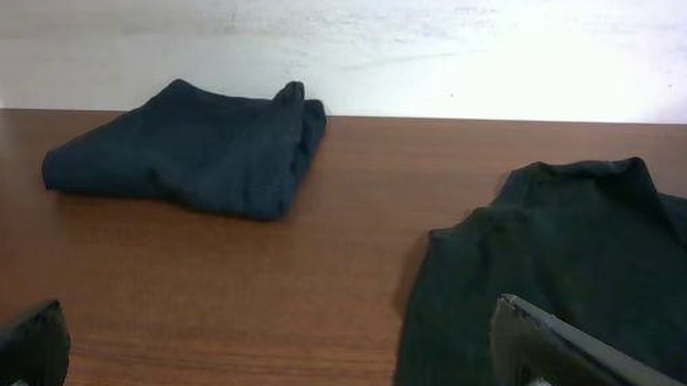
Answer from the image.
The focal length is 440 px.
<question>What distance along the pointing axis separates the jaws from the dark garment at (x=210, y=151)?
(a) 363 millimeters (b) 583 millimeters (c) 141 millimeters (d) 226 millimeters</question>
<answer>a</answer>
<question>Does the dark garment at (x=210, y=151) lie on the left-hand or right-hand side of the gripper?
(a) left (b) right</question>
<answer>a</answer>
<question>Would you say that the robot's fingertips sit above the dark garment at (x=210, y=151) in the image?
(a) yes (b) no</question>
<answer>b</answer>
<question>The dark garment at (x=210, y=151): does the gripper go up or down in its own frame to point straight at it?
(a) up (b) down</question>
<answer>b</answer>
